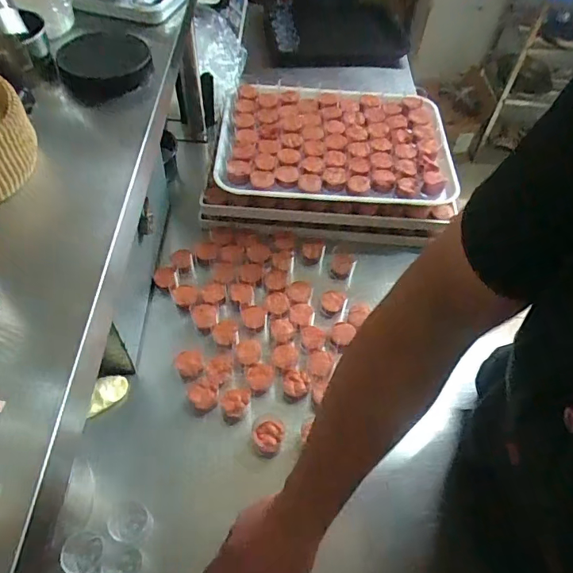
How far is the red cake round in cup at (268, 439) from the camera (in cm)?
63.7
